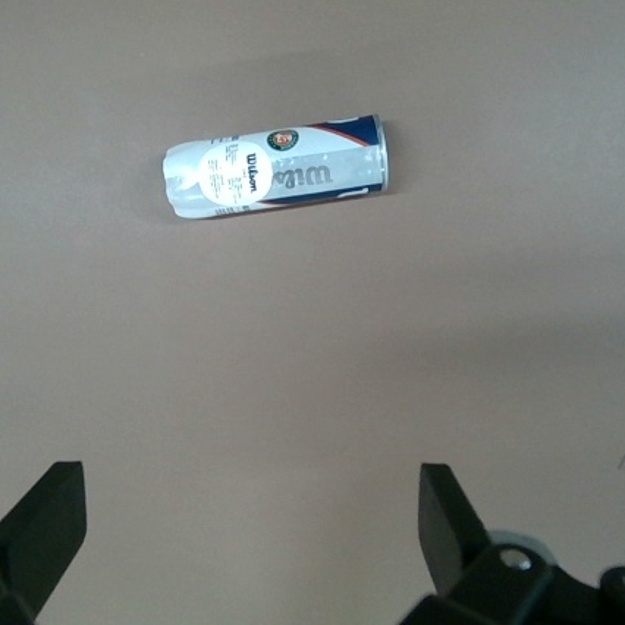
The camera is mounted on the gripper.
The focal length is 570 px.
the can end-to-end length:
209 mm
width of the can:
67 mm
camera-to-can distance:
528 mm
